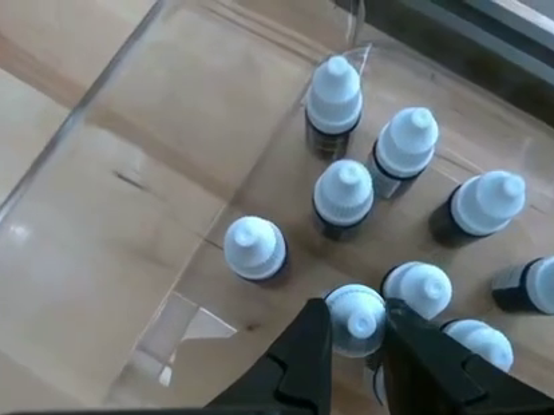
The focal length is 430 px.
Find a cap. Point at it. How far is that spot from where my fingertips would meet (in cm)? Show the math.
Where the fingertips would meet: at (360, 315), depth: about 10.9 cm
Cap: at (335, 101), depth: about 12.8 cm
Ahead = object depth - fingertip depth = 12.8 - 10.9 = 1.9 cm
Right of the fingertips: about -0.6 cm
Down from the fingertips: about -6.0 cm
Total distance = sqrt(ahead^2 + right^2 + down^2) = sqrt(1.9^2 + (-0.6)^2 + (-6.0)^2) = 6.3 cm
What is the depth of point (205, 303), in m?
0.16
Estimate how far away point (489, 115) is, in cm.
17.2
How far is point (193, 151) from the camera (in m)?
0.17
